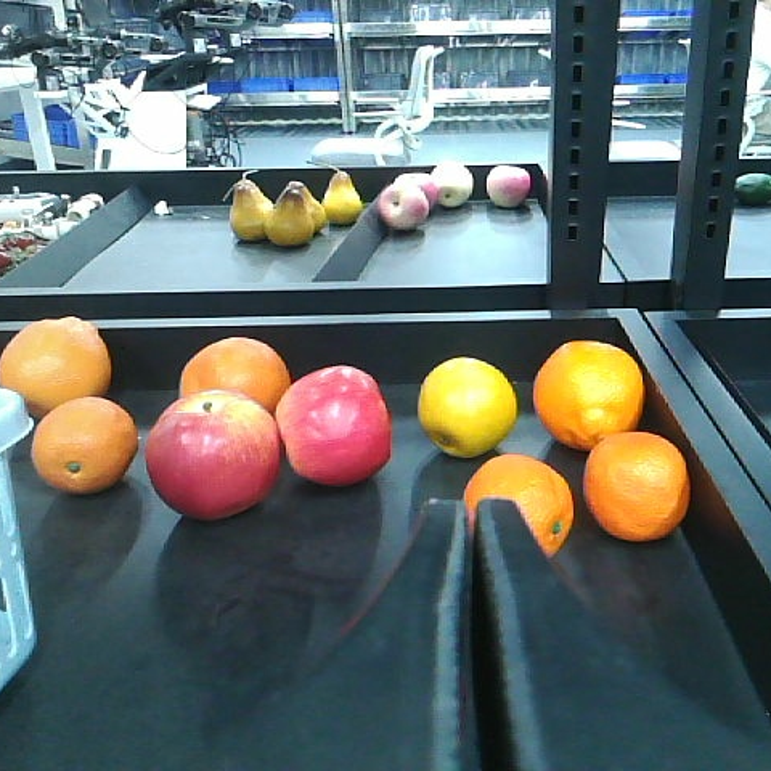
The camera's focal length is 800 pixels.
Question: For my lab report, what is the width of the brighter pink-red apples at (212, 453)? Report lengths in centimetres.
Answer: My estimate is 9.3 centimetres.

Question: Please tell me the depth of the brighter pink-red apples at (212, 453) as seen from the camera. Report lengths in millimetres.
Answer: 562 millimetres, roughly.

